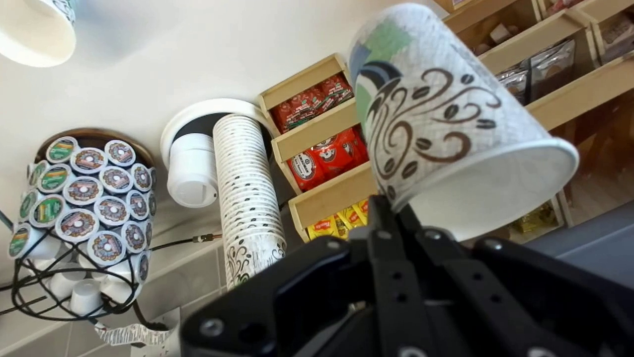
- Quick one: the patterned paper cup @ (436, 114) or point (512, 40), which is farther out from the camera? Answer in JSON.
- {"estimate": "point (512, 40)"}
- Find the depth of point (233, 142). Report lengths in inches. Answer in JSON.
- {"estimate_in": 24.3}
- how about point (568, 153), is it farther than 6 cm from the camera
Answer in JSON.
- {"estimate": true}
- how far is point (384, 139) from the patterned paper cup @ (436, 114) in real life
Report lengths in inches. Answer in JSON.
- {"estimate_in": 0.9}
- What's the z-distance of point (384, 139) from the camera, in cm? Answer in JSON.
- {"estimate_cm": 15.4}
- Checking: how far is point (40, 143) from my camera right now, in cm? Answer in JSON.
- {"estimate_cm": 62.8}
